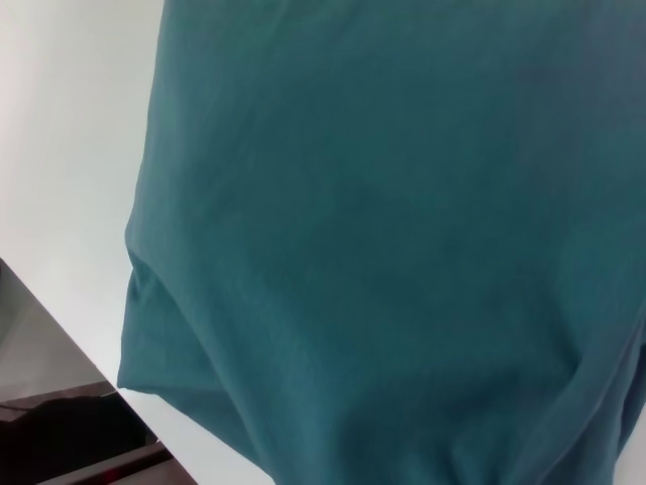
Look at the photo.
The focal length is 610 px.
The point at (278, 260) — depth?
A. 45 centimetres
B. 24 centimetres
Answer: B
Range to the point at (162, 311)?
A. 47 centimetres
B. 30 centimetres
Answer: B
I'd like the distance from the camera to the point at (173, 382).
A. 64 centimetres
B. 30 centimetres
Answer: B
Report the depth value at the point at (242, 298).
A. 24 centimetres
B. 48 centimetres
Answer: A
please estimate depth for the point at (309, 310)
A. 23 centimetres
B. 12 centimetres
Answer: A
